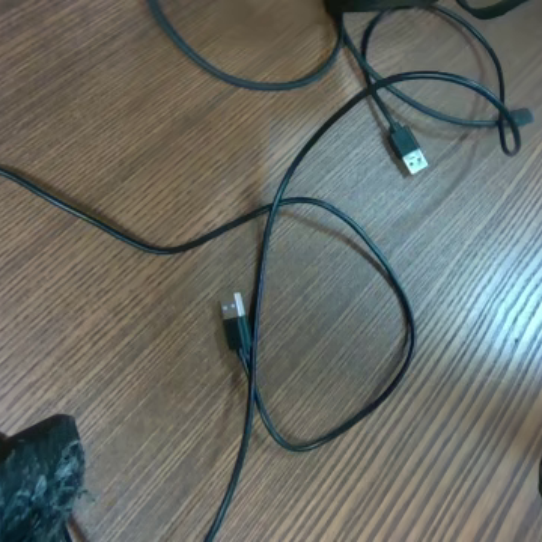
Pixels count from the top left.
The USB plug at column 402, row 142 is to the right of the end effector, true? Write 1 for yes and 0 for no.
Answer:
1
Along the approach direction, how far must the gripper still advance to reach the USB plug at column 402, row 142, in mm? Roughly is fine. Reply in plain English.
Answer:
Looks like 252 mm.
